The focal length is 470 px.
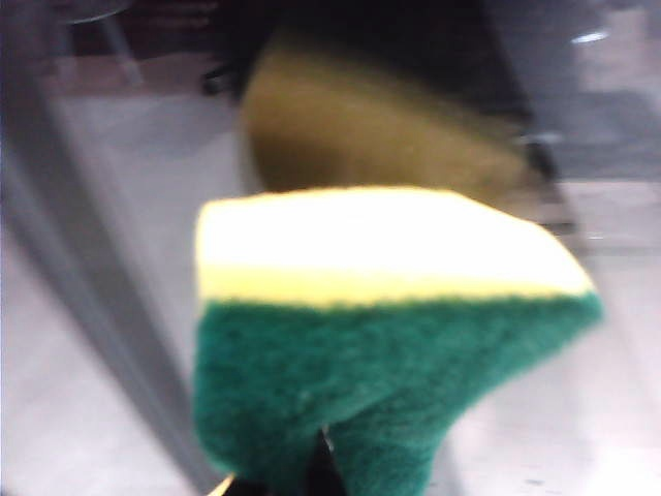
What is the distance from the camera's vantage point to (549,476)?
0.56 m

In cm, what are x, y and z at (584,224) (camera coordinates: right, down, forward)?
(42.3, -4.2, 81.4)

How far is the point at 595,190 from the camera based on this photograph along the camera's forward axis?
0.87 meters

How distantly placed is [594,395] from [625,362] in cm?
7.8

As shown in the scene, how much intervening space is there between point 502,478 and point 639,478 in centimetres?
16.4

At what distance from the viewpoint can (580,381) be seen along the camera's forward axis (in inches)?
25.20

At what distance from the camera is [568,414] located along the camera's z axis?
0.61 m

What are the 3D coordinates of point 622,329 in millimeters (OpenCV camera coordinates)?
(417, 118, 695)

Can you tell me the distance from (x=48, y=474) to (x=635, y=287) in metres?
0.86

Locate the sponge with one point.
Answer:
[382, 331]

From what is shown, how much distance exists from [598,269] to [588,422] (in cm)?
26.9

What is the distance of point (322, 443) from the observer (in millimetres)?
87

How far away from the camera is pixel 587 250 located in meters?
0.79

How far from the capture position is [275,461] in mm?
81

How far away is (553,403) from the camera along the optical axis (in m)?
0.62
